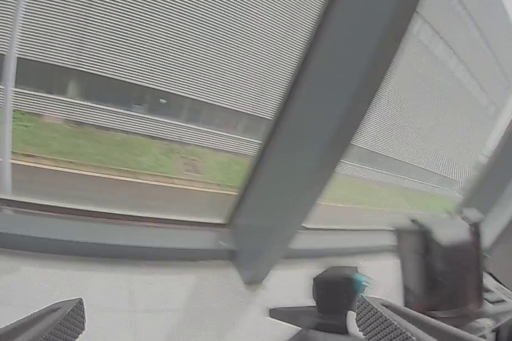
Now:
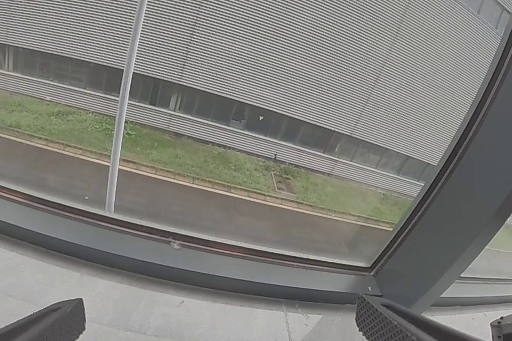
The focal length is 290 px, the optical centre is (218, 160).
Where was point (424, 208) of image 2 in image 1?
[265, 155]
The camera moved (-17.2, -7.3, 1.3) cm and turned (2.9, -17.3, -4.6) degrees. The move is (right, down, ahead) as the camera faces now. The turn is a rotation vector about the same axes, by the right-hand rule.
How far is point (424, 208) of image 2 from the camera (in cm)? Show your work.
Same point in image 1: (265, 155)
Lens distortion: too large to triangulate
Estimated depth ≈ 56.0 cm
